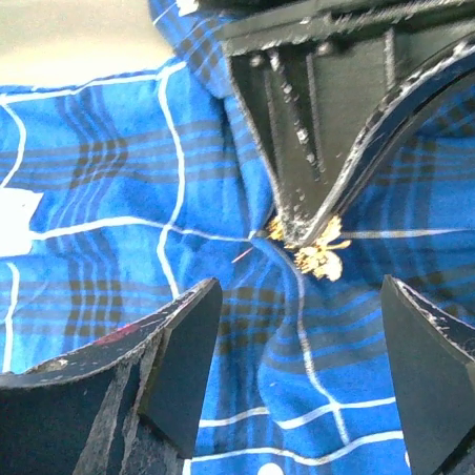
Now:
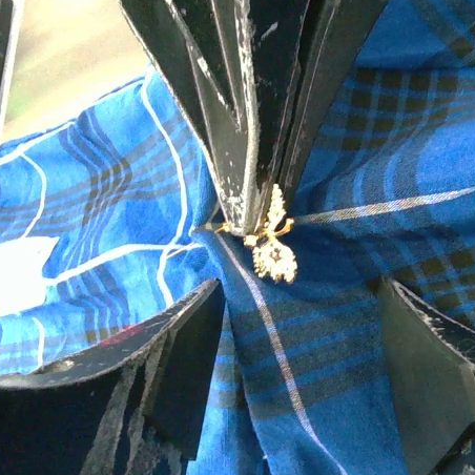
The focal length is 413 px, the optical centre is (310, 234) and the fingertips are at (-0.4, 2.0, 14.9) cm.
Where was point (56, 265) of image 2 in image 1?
[43, 221]
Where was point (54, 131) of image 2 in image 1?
[47, 94]
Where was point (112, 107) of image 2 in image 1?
[125, 96]
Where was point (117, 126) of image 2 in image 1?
[125, 113]
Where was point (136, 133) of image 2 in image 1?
[143, 124]
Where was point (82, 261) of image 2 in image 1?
[76, 222]
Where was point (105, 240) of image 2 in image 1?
[104, 208]
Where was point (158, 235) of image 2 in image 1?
[156, 215]
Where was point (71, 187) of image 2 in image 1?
[56, 149]
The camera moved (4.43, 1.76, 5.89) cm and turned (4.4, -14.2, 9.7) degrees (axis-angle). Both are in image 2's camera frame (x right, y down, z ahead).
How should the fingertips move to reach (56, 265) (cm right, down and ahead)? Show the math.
Same point in image 1: (43, 221)
Lens distortion: small
Corrected for the turn = (43, 221) rotated by (-4.4, 14.2, -9.7) degrees = (173, 285)
Parallax in x = 173 - 56 = 117 px
Pixels from centre = 173 - 310 = -137 px
Depth = (focal length * move right - pixels from centre * move ahead) / parallax = (413 * 4.43 - (-137) * 5.89) / 117 = (1829.59 - (-806.93)) / 117 = 2636.52 / 117 = 22.5 cm
Right of the camera: about -14.0 cm
Down from the camera: about 1.7 cm
Offset = (right, down, depth) - fingertips = (-14.0, 1.7, 22.5) - (-0.4, 2.0, 14.9) = (-13.6, -0.3, 7.6) cm
Between the fingers? no
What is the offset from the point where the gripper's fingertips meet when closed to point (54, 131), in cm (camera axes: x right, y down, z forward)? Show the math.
Same point in image 1: (47, 94)
Lens distortion: small
Corrected for the turn = (47, 94) rotated by (-4.4, 14.2, -9.7) degrees = (162, 174)
Parallax in x = 162 - 54 = 108 px
Pixels from centre = 162 - 310 = -148 px
Depth = (focal length * move right - pixels from centre * move ahead) / parallax = (413 * 4.43 - (-148) * 5.89) / 108 = (1829.59 - (-871.72)) / 108 = 2701.31 / 108 = 25.0 cm
Right of the camera: about -15.8 cm
Down from the camera: about -6.3 cm
Offset = (right, down, depth) - fingertips = (-15.8, -6.3, 25.0) - (-0.4, 2.0, 14.9) = (-15.4, -8.3, 10.1) cm
Between the fingers? no
